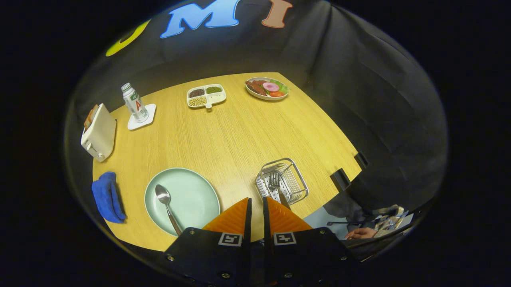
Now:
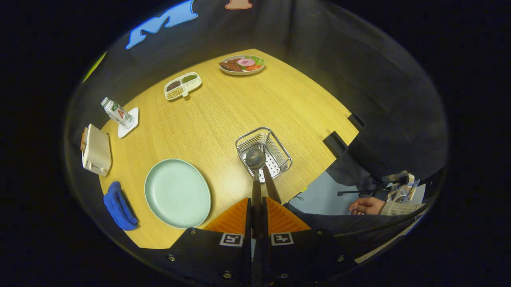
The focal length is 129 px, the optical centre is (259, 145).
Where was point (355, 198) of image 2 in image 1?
[343, 228]
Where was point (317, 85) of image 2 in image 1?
[331, 121]
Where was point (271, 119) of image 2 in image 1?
[287, 149]
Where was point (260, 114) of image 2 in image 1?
[277, 143]
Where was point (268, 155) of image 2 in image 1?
[281, 183]
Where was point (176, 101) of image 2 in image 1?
[197, 110]
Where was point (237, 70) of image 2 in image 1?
[261, 93]
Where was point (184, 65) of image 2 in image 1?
[210, 74]
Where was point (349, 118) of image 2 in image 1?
[355, 156]
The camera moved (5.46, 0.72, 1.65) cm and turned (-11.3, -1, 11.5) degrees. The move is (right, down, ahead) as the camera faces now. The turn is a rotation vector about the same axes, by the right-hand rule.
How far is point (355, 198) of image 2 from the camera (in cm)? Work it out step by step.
In image 1: (343, 228)
Lens distortion: too large to triangulate
Estimated depth: about 95.7 cm
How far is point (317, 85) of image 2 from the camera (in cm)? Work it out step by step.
In image 1: (331, 121)
Lens distortion: too large to triangulate
Estimated depth: about 48.7 cm
